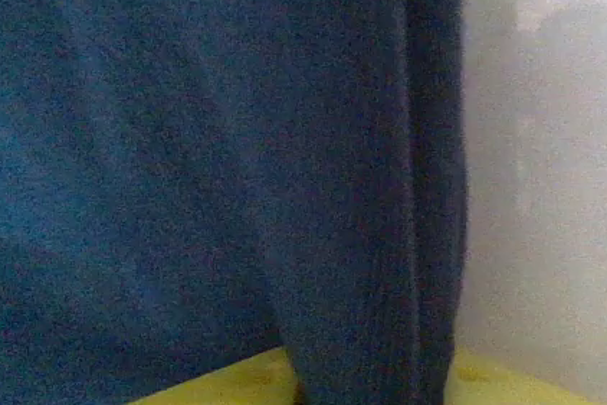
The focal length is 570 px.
Before grasping the cloth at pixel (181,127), what lateral and vertical alignment move is needed (meters)? Answer: Move the gripper 0.035 m left and 0.032 m up.
How far is it, along the gripper's heading, from the fingertips to the cloth (meters)? Answer: About 0.030 m along the axis.
